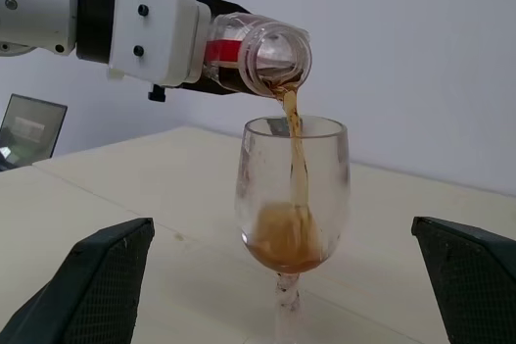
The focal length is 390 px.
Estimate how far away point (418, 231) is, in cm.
10.2
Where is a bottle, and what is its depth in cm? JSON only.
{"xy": [257, 54], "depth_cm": 20.1}
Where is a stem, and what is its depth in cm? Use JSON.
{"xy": [287, 294], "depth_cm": 26.7}
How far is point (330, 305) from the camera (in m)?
0.357
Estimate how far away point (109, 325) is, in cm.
7.2
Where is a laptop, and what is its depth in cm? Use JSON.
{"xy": [32, 121], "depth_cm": 105.5}
